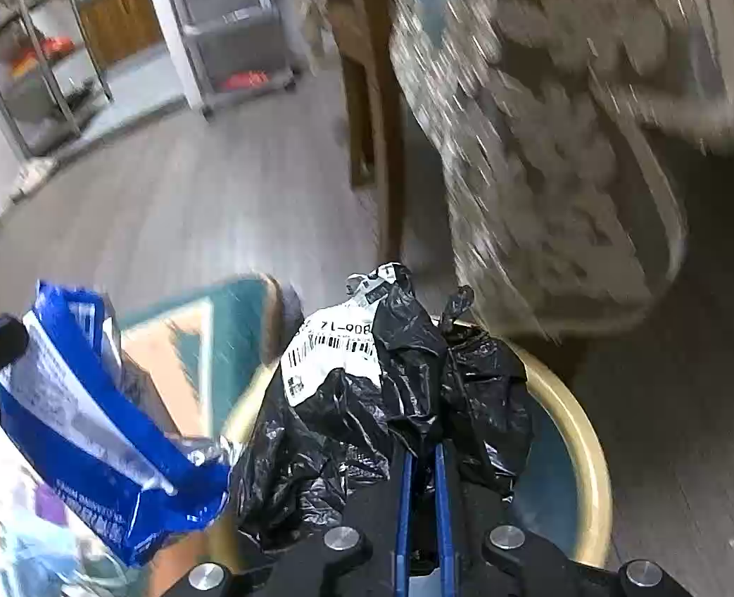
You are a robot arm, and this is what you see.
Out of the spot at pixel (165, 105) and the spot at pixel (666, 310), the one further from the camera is the spot at pixel (165, 105).
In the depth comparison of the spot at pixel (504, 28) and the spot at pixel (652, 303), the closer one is the spot at pixel (504, 28).
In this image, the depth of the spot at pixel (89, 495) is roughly 13.5 cm.
